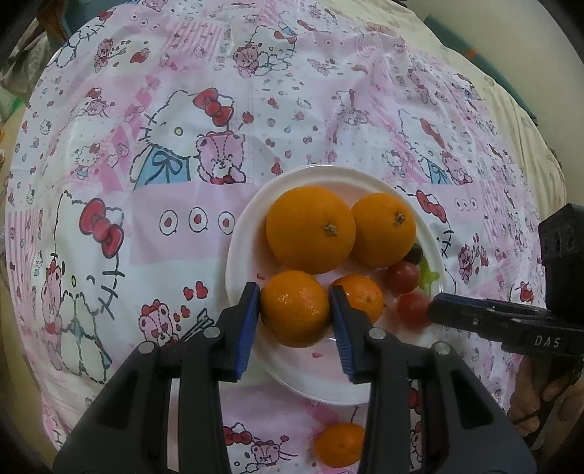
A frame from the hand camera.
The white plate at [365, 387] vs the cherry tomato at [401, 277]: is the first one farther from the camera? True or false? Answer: False.
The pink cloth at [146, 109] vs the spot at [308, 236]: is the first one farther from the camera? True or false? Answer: True.
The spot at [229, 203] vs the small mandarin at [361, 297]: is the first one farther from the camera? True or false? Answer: True.
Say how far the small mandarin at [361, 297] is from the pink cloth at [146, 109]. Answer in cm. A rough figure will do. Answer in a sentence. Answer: The small mandarin at [361, 297] and the pink cloth at [146, 109] sit about 26 cm from each other.
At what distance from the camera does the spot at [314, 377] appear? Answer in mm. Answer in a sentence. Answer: From the lens, the spot at [314, 377] is about 128 mm away.
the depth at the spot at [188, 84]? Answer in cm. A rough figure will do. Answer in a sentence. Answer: The range from the camera to the spot at [188, 84] is 20 cm.
